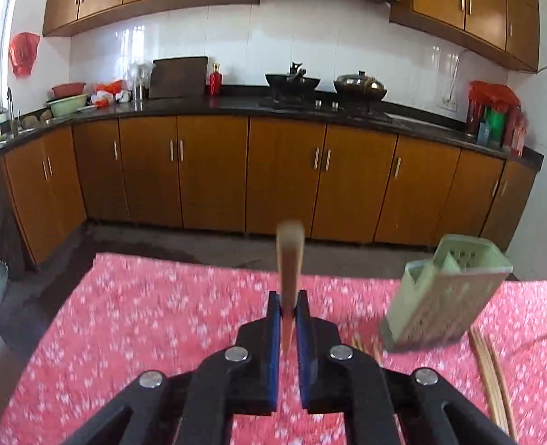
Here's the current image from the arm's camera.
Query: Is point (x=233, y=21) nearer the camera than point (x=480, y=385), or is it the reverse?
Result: point (x=480, y=385)
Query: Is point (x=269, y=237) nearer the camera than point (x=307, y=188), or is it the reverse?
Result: point (x=307, y=188)
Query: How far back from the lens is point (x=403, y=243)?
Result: about 1.61 m
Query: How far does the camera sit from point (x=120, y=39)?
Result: about 1.56 m
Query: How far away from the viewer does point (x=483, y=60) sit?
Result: about 1.42 m
